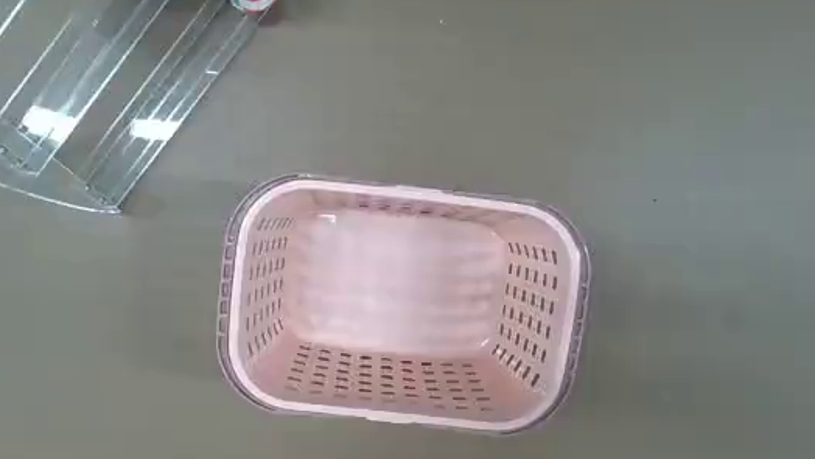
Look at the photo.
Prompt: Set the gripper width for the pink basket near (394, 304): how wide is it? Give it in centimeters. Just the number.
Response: 19.8

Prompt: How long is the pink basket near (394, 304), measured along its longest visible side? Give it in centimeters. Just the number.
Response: 29.7

